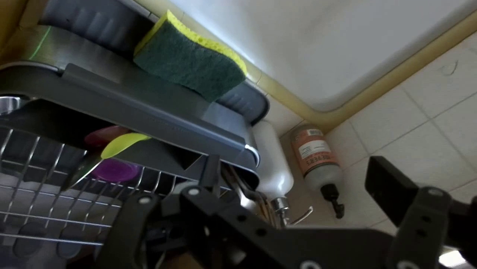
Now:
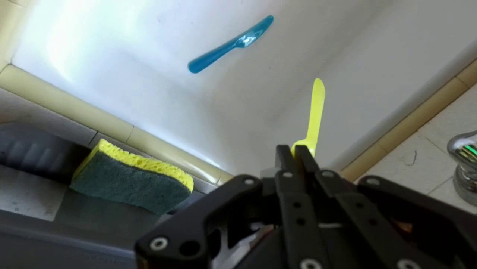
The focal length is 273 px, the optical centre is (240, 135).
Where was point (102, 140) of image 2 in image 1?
[168, 11]
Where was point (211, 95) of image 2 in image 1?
out of view
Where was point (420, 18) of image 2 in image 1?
out of view
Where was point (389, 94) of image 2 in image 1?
[440, 1]
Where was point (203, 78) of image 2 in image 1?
out of view
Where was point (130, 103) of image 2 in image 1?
out of view
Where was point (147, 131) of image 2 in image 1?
[195, 19]
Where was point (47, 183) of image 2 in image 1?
[112, 55]
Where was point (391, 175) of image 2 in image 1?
[426, 85]
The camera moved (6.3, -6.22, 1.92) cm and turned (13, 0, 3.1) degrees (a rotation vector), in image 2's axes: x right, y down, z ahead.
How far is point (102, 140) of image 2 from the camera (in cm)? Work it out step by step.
In image 1: (168, 11)
Lens distortion: small
With the camera's turn undone = (168, 11) rotated by (-13, 0, -3.1) degrees = (168, 83)
Shift in x = 168 - 102 = 66 px
Pixels from centre = 168 - 240 = -72 px
Depth = (focal length * move right - pixels from centre * move ahead) / shift = (273 * 6.3 - (-72) * 1.92) / 66 = (1719.9 - (-138.24)) / 66 = 1858.14 / 66 = 28.2 cm
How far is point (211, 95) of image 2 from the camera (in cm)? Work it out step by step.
In image 1: out of view, so can't triangulate
Depth by eye ≈ 53.5 cm
